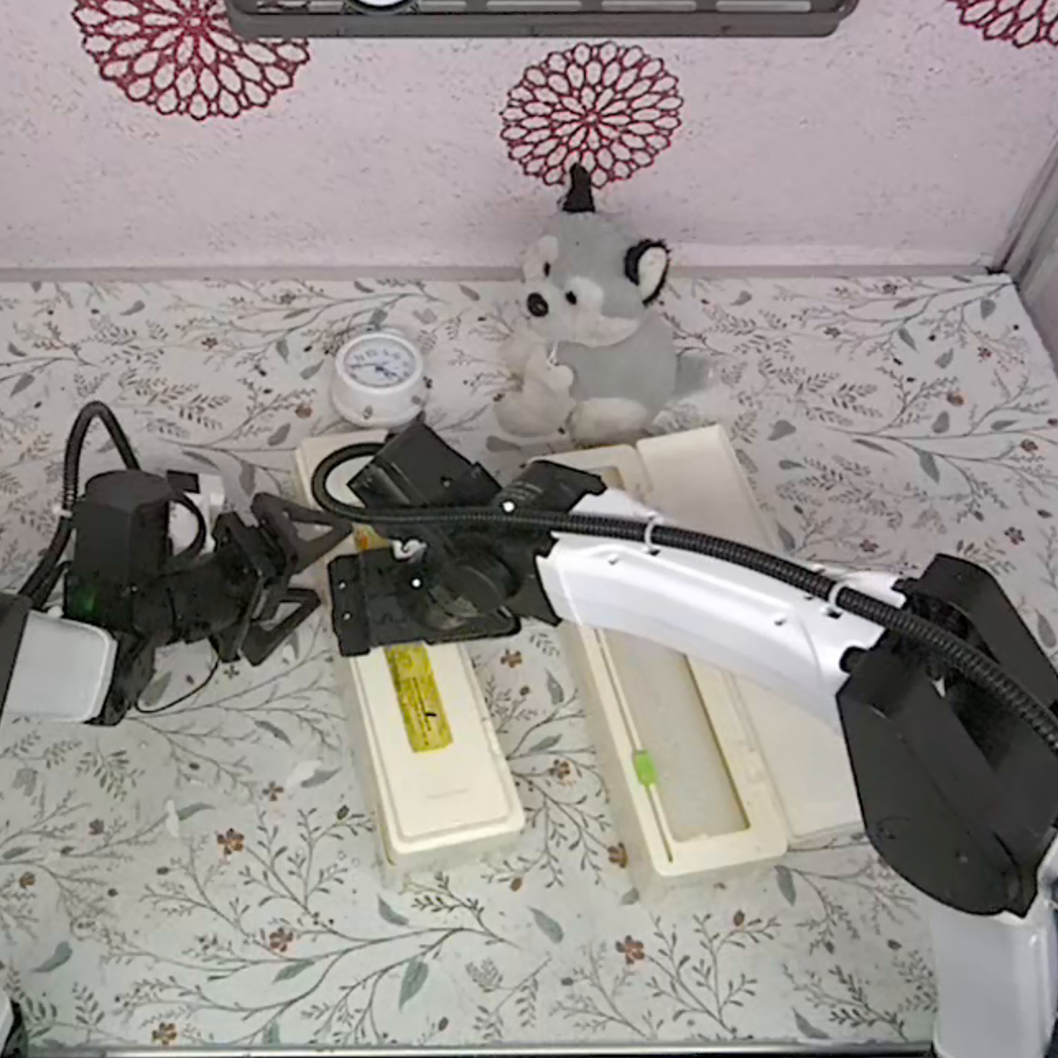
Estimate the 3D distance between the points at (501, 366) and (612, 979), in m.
0.547
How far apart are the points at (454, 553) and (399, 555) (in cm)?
14.4
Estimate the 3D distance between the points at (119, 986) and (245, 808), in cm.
14.2
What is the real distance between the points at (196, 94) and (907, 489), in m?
0.731
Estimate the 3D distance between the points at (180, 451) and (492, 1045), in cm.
54.6
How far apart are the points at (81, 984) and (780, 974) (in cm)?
47.0
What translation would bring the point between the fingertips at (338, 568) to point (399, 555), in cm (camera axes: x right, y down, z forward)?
4.6, -2.7, -12.5
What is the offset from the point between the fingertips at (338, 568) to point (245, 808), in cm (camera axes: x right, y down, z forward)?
-6.5, 16.7, -5.9
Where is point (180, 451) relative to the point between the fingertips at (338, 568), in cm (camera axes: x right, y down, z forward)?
-14.8, -8.4, 15.2
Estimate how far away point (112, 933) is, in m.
0.840
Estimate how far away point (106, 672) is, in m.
0.723
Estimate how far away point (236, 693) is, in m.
0.956
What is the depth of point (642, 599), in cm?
60.4
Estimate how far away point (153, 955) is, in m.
0.835
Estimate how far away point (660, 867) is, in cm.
79.7
